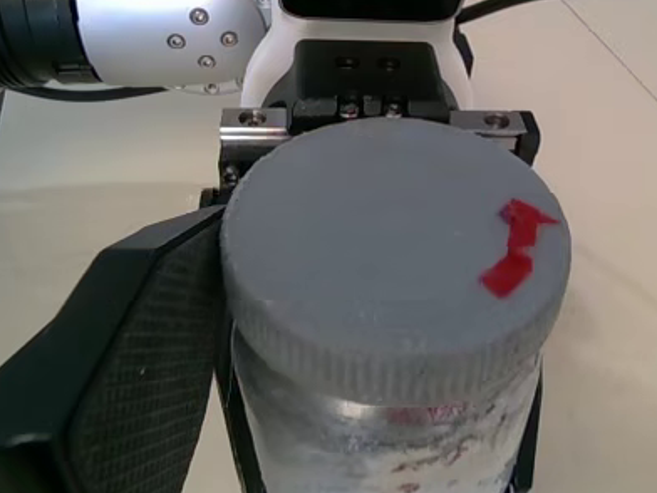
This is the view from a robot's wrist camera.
**how wide would u say the grey lid is
In centimetres, please.**
4.1 cm

**Camera distance of the grey lid, in centimetres?**
8.3 cm

